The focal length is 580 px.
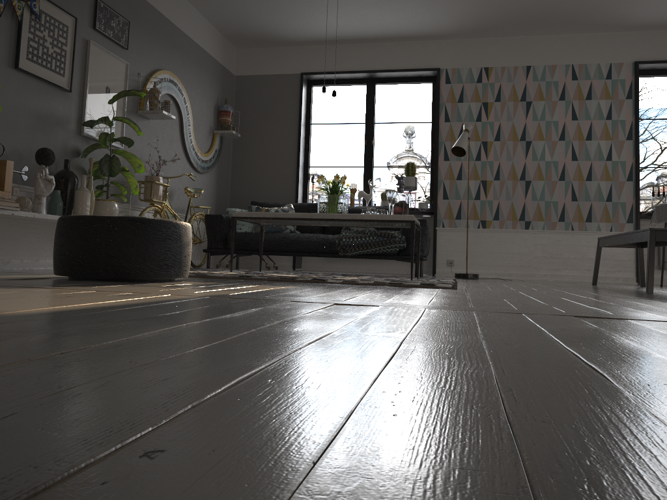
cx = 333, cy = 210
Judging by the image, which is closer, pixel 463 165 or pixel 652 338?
pixel 652 338

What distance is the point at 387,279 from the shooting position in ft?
13.8

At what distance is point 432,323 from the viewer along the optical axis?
1.50 m

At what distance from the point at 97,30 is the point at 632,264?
6.12 metres

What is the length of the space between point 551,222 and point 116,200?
487cm

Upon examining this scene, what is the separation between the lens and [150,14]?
573 cm

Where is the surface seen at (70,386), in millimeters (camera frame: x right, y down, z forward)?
(-301, 202, 661)

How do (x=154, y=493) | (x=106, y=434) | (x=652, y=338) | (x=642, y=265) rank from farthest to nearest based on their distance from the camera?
(x=642, y=265), (x=652, y=338), (x=106, y=434), (x=154, y=493)

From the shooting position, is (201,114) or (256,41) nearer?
(201,114)

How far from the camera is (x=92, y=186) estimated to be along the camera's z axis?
437 cm

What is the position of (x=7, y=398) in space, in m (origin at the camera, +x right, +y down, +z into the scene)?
(-0.34, 0.19, 0.60)

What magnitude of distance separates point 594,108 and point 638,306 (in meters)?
5.05

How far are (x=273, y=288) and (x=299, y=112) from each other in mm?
5088

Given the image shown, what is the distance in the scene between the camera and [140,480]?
1.30 feet

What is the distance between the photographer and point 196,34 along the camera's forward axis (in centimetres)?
673

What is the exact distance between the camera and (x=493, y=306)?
2.18 meters

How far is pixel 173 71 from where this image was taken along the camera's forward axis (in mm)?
6215

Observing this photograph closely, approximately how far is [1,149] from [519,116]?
558 cm

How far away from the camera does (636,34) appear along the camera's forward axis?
6878mm

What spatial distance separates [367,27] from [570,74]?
254 centimetres

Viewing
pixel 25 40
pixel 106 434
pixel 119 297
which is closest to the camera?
pixel 106 434

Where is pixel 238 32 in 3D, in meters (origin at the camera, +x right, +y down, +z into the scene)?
(-1.22, -2.27, 7.37)

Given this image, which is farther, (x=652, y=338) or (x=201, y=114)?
(x=201, y=114)
